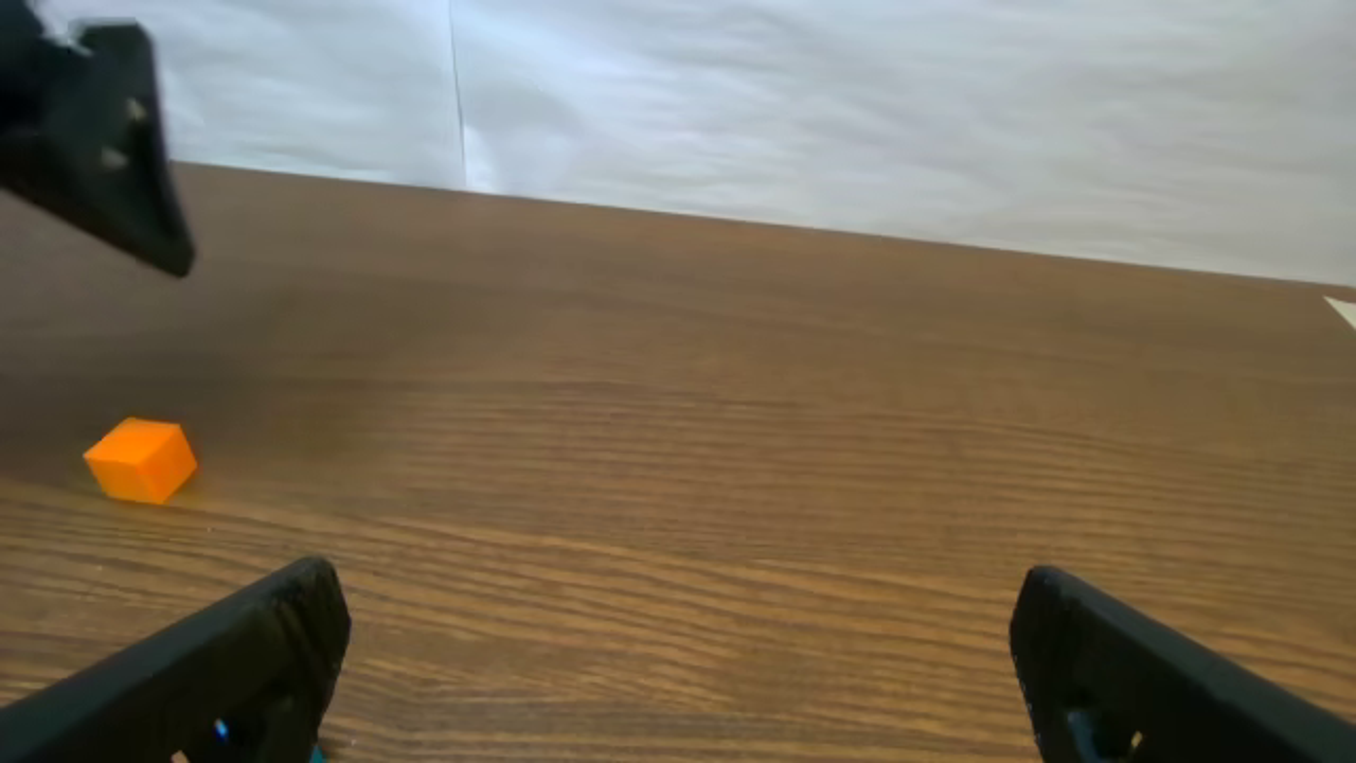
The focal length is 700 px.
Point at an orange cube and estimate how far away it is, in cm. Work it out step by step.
Location: (143, 463)
Edges: (117, 429), (171, 494)
Size in pixels = √((171 − 117)² + (494 − 429)²) = 85 px
Real size ≈ 3.8 cm
Depth = focal length × real size / size in pixels = 700 × 3.8 / 85 = 31.3 cm
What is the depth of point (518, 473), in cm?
34.8
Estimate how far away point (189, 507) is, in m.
0.31
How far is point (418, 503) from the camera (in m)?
0.33
